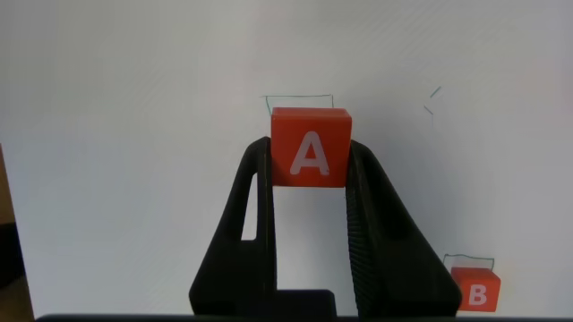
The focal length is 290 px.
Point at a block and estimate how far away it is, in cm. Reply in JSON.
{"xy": [311, 131], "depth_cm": 10.7}
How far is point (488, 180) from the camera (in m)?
0.217
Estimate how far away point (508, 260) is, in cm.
22.9
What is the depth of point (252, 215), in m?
0.232
